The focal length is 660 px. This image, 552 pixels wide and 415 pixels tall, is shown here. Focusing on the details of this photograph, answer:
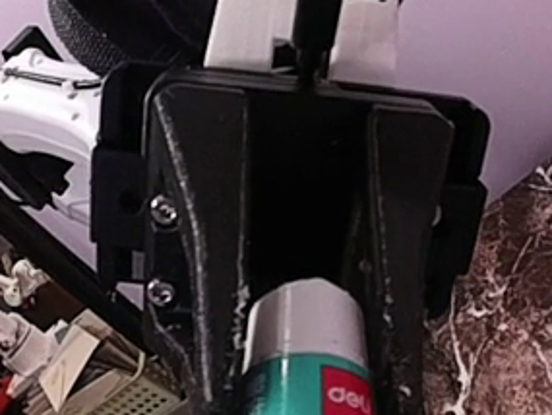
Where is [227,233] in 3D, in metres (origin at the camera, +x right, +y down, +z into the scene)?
(-0.008, 0.005, 0.116)

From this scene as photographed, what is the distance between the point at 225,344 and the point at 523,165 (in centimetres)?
64.5

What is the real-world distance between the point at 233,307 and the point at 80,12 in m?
0.158

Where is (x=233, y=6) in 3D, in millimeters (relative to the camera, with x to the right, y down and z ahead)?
(-11, -52, 168)

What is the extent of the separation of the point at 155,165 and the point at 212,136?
0.049ft

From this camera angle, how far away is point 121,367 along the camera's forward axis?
32.02 inches

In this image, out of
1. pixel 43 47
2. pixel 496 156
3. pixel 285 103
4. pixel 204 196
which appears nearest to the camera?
pixel 204 196

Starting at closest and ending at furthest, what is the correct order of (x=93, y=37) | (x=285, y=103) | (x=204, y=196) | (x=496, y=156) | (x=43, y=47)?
(x=204, y=196), (x=285, y=103), (x=93, y=37), (x=43, y=47), (x=496, y=156)

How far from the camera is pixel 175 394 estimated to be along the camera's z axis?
0.838m

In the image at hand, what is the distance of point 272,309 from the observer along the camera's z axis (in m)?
0.109

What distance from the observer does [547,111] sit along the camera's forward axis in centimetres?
64.7

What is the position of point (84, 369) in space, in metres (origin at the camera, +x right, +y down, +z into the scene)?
(-0.242, 0.206, 0.803)

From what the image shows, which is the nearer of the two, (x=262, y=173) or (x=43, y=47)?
(x=262, y=173)

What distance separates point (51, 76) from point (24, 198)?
5.01 inches

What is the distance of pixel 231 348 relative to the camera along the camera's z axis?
0.100 metres

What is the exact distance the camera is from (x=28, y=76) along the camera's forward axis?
420mm

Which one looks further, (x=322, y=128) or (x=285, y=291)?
(x=322, y=128)

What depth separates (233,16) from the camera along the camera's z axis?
169 millimetres

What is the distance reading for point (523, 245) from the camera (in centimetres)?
58.2

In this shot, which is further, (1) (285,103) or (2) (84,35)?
(2) (84,35)

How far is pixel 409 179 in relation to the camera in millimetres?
133
